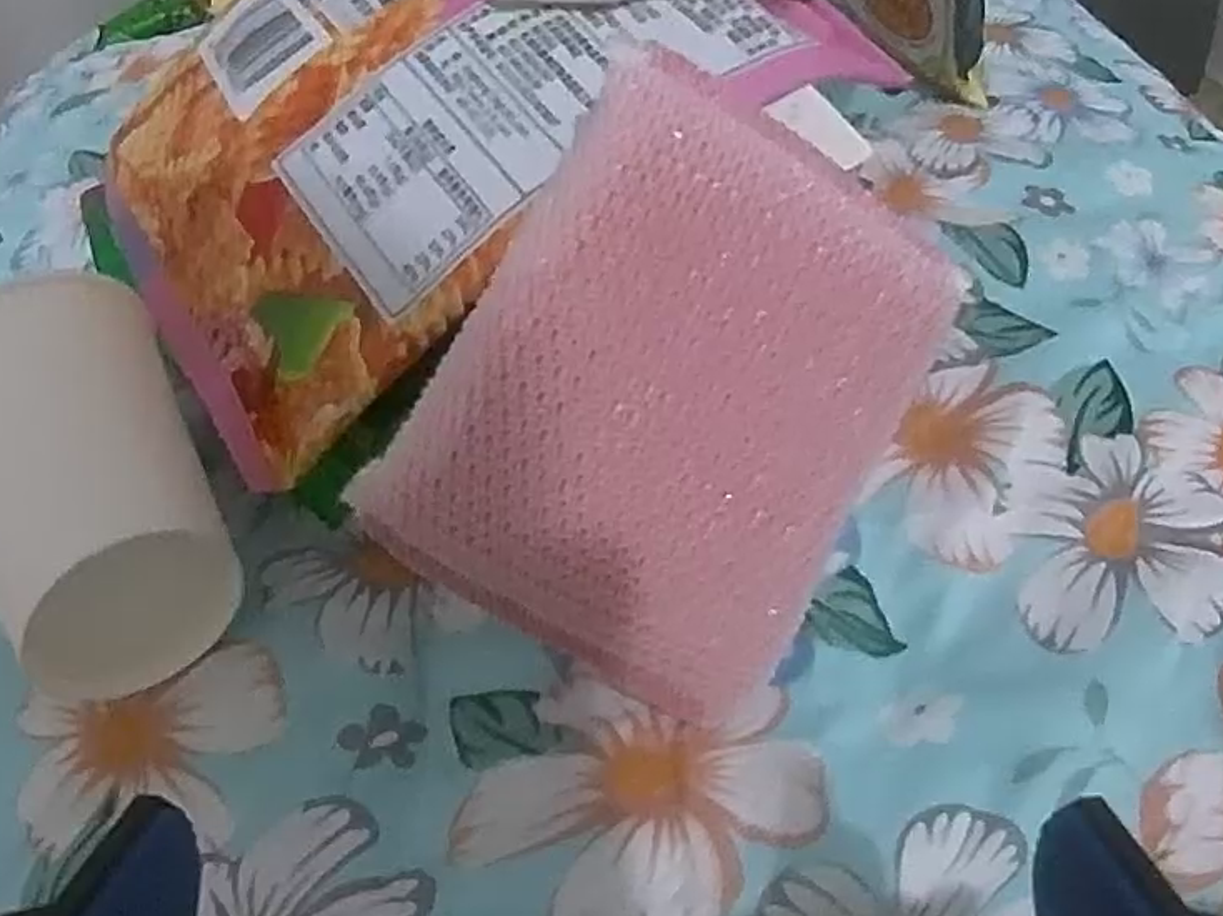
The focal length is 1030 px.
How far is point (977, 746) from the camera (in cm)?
19.4
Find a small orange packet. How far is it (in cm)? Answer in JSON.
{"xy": [920, 2], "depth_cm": 33.5}
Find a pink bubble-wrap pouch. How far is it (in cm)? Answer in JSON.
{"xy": [667, 397], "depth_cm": 18.5}
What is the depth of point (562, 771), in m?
0.199
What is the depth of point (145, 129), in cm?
26.1
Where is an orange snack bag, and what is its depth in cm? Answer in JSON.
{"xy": [335, 197], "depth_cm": 22.3}
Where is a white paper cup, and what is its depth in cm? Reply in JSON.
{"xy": [69, 478], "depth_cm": 19.1}
